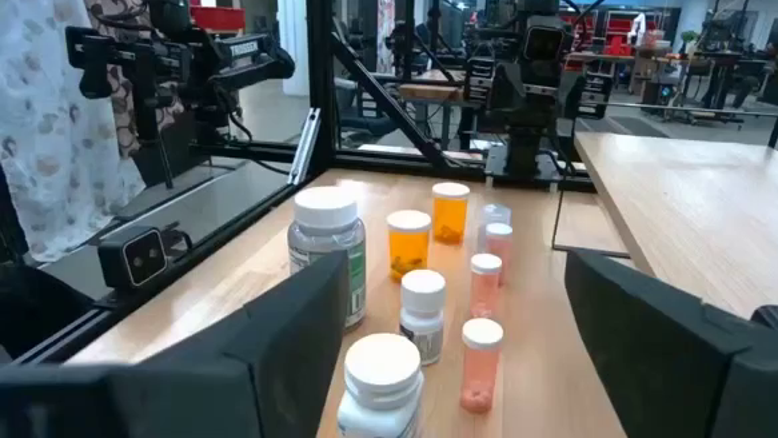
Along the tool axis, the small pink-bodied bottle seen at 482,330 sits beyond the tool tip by 13.2 cm.
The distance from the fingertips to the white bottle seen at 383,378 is 12.1 cm.
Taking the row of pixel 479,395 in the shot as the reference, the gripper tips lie above it.
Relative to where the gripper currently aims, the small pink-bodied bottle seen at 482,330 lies 2.5 cm right and 12.0 cm down.
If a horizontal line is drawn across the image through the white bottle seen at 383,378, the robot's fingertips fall above it.
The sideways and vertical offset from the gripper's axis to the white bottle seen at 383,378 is 3.1 cm left and 9.6 cm down.
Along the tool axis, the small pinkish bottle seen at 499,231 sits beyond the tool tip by 29.0 cm.
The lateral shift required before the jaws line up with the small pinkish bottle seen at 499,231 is 6.1 cm right.
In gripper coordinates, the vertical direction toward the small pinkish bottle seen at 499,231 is down.
